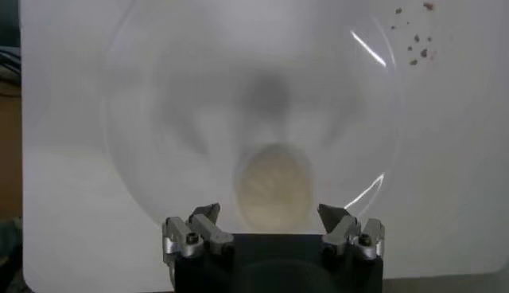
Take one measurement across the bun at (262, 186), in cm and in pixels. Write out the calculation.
True size ~ 9.0 cm
Edge pixels: (235, 186), (312, 186)
Size in pixels = 312 - 235 = 77 px
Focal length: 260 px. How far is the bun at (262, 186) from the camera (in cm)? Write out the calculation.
Distance = focal length * true size / size in pixels = 260 * 9.0 / 77 = 30.4 cm
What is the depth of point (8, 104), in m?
0.929
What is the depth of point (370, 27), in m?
0.295
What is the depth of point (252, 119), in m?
0.289
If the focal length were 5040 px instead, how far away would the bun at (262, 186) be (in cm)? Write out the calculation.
Distance = focal length * true size / size in pixels = 5040 * 9.0 / 77 = 589.1 cm
